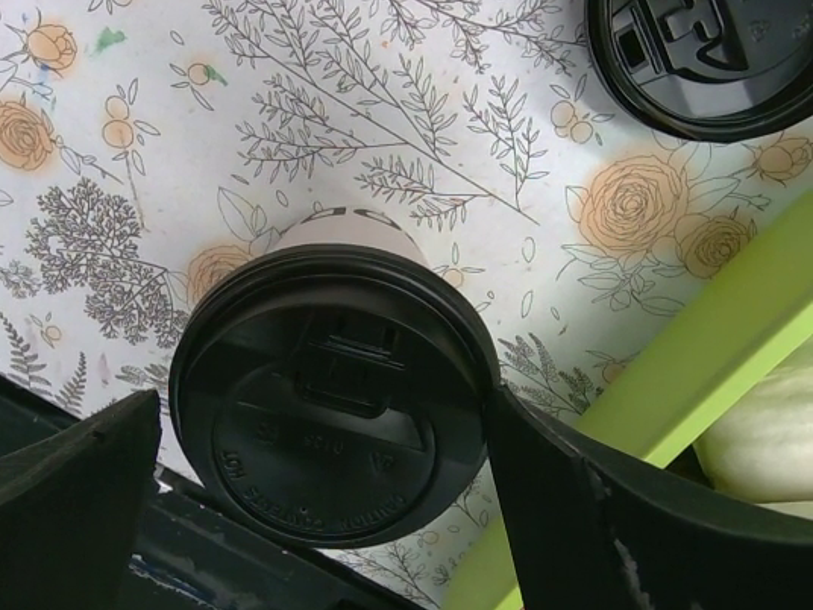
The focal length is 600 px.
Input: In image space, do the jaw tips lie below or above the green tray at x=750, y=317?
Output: Below.
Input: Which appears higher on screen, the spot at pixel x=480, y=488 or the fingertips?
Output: The fingertips.
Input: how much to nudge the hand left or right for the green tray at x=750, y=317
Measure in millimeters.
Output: 141 mm right.
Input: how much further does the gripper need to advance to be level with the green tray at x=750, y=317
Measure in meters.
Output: Approximately 0.048 m.
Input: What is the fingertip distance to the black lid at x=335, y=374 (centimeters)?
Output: Approximately 1.0 cm.
